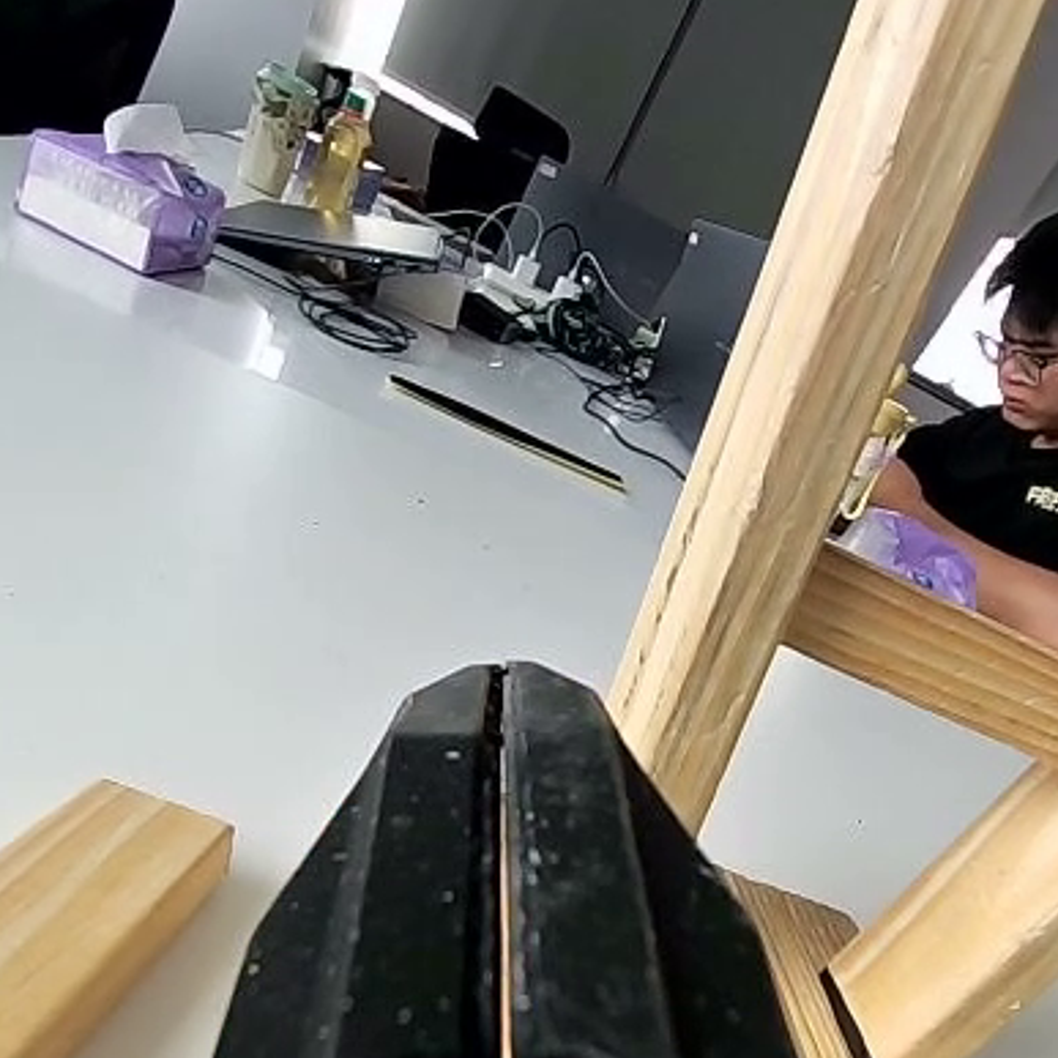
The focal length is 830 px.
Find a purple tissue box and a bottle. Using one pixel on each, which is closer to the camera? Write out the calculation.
Purple tissue box: pixel (151, 211), depth ≈ 57.9 cm
Bottle: pixel (332, 181), depth ≈ 111.0 cm
Comparison: 57.9 < 111.0
Closer: purple tissue box
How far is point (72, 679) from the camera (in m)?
0.241
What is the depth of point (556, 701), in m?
0.085
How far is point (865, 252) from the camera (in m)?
0.139
